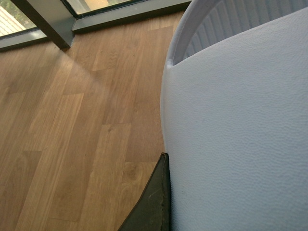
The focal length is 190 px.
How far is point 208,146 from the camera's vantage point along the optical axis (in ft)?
0.216

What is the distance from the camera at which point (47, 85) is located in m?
0.836

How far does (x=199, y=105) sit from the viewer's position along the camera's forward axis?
0.070 m

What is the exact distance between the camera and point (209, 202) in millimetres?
63

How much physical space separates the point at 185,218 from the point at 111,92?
0.658m

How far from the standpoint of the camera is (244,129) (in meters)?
0.060

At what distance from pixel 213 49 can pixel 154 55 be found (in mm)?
660

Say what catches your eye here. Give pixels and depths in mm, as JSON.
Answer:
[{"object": "wooden floor", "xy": [72, 145], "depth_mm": 641}]

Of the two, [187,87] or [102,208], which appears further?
[102,208]

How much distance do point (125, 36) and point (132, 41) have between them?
0.055 metres

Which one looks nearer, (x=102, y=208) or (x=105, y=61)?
(x=102, y=208)

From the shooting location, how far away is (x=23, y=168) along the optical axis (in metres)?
0.676

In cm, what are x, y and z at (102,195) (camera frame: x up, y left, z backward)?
(-21.1, 14.1, -52.5)

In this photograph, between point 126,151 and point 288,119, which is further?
point 126,151

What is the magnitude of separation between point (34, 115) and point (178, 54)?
84.8 centimetres

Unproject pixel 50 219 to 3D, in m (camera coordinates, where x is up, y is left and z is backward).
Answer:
(-0.294, 0.300, -0.554)

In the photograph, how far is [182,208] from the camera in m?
0.067

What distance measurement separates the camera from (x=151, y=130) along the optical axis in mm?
560
